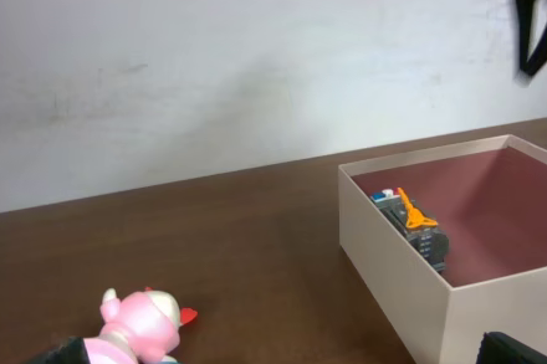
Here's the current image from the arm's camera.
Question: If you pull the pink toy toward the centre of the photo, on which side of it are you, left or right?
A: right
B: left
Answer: A

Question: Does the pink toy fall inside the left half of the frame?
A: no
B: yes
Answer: B

